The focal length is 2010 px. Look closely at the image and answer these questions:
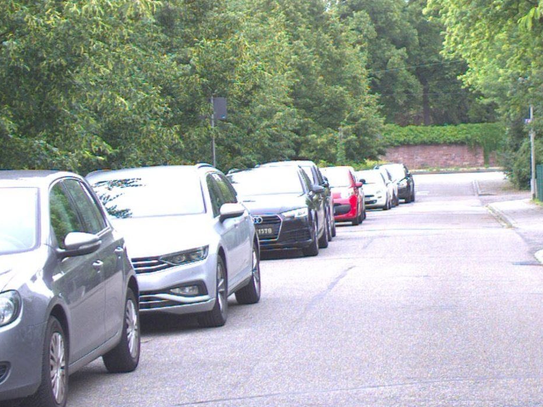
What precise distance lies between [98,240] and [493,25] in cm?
5022

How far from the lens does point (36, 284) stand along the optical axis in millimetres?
11593

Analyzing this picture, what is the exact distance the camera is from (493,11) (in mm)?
54127

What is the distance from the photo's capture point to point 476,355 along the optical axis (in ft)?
48.4

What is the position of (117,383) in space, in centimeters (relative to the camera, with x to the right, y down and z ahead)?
(-105, 122, 1371)

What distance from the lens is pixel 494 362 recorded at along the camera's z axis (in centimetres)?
1422

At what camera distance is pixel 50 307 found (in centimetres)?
1148

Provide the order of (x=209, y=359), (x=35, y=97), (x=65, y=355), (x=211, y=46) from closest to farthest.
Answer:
(x=65, y=355) → (x=209, y=359) → (x=35, y=97) → (x=211, y=46)

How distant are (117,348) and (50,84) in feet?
27.7

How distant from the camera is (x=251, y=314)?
19160mm

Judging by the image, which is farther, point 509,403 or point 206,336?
point 206,336

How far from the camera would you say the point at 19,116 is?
20.7 m

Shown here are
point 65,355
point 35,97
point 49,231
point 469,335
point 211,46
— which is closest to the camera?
point 65,355

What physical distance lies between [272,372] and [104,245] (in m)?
1.97

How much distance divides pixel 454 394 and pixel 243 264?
6382 millimetres

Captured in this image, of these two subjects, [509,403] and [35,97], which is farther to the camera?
[35,97]

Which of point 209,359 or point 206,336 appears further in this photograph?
point 206,336

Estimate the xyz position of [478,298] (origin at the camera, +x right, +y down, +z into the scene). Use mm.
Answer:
(2102, 954, 20445)

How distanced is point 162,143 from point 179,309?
54.3ft

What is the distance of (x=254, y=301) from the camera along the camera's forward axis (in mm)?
20565

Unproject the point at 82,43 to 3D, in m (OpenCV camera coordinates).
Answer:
(-1.96, -1.66, 20.88)

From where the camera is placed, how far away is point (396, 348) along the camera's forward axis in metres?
15.2

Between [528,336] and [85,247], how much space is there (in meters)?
4.99
